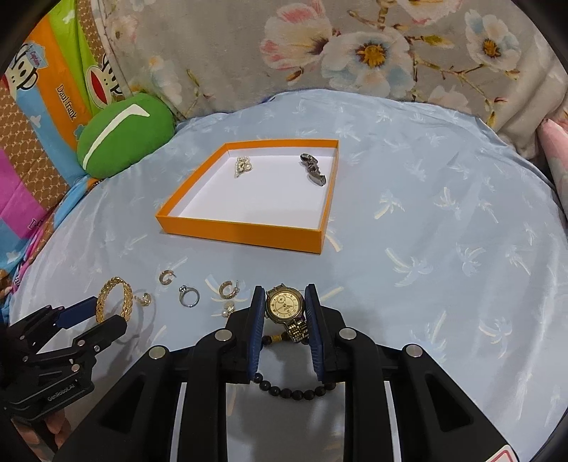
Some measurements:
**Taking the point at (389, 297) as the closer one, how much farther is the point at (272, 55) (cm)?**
roughly 22.6cm

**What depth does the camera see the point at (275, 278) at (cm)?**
roughly 20.1cm

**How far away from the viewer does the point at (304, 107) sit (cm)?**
roughly 43.1cm

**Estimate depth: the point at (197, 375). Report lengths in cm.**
roughly 5.6cm

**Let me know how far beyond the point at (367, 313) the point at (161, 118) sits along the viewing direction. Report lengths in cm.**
roughly 37.4cm

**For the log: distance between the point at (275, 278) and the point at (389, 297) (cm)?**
roughly 10.5cm

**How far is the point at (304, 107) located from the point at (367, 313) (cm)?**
roughly 44.5cm

